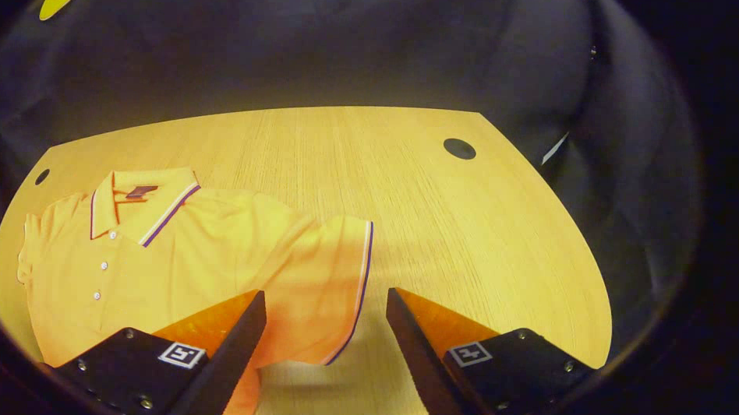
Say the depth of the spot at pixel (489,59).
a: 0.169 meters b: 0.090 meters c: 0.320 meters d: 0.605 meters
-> c
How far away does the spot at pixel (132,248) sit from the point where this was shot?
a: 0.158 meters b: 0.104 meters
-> a
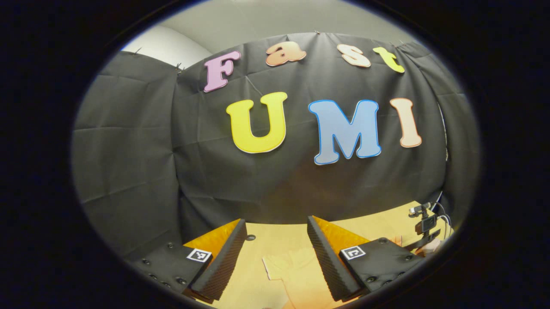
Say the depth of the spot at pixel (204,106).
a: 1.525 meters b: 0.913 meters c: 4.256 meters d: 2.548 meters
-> b
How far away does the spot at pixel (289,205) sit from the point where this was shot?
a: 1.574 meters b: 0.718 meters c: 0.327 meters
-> b
